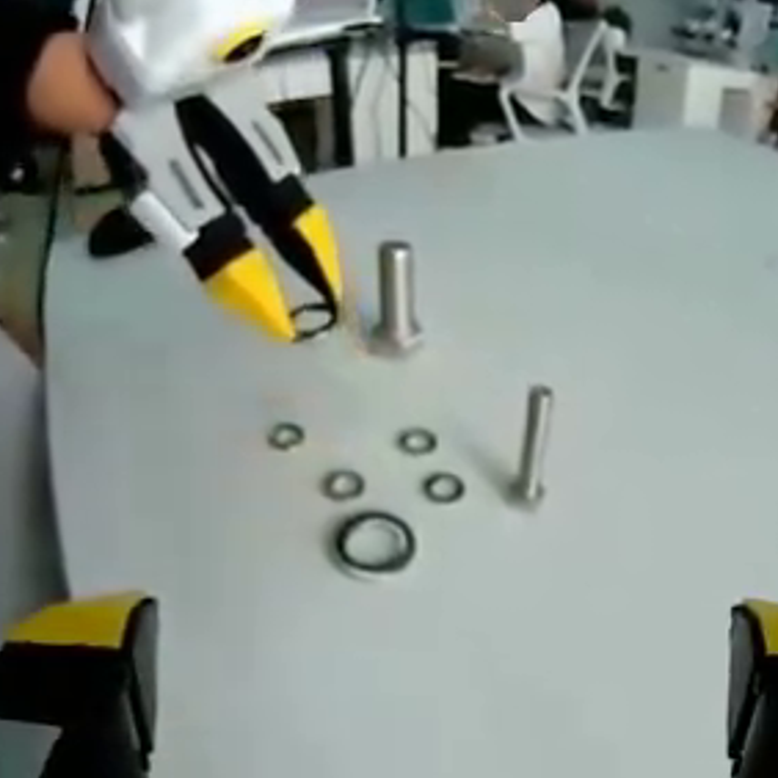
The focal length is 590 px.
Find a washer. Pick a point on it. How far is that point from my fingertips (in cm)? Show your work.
Where the fingertips would meet: pixel (437, 621), depth ≈ 12.5 cm
Washer: pixel (373, 542), depth ≈ 23.5 cm
Forward = object depth - fingertip depth = 23.5 - 12.5 = 11.0 cm
Right of the fingertips ≈ -2.3 cm
Down from the fingertips ≈ 1.7 cm
Distance = √(forward² + right² + down²) = √(11.0² + (-2.3)² + 1.7²) = 11.4 cm
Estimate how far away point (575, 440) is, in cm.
28.7
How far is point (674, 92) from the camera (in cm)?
301.9
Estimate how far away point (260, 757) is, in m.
0.155
